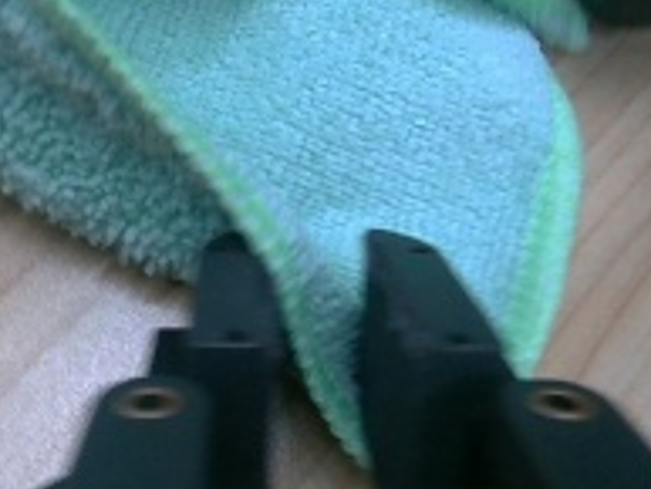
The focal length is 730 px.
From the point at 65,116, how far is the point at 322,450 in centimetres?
5.8

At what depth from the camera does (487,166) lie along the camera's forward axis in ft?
0.370

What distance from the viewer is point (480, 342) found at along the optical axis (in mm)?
77

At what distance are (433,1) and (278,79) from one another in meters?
0.038

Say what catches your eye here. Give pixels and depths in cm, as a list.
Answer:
- cloth (362,85): 11.2 cm

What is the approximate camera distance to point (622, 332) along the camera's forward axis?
123 millimetres

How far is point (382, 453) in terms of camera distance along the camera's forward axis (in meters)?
0.085

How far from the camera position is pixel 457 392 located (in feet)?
0.248

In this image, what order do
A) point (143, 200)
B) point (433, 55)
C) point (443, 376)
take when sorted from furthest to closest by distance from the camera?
point (433, 55)
point (143, 200)
point (443, 376)

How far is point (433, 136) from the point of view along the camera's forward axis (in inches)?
4.39

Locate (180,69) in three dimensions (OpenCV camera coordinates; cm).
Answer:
(-2.2, -2.6, 11.2)

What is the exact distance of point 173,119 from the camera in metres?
0.094

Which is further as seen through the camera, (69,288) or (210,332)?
(69,288)

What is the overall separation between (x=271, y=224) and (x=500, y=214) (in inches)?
1.41

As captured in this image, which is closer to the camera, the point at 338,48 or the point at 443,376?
the point at 443,376

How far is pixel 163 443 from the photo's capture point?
2.56 inches

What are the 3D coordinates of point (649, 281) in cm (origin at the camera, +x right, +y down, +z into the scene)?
(5.4, 0.7, 12.7)

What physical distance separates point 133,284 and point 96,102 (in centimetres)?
2.8
